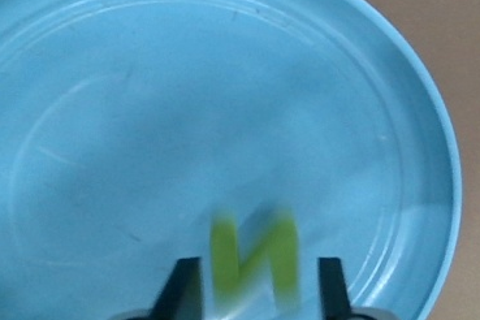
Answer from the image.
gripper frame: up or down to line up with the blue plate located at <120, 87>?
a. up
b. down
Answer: a.
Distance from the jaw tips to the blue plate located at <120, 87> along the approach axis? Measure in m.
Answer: 0.009 m.
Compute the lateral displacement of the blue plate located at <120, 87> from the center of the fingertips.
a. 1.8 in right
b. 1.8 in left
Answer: b.
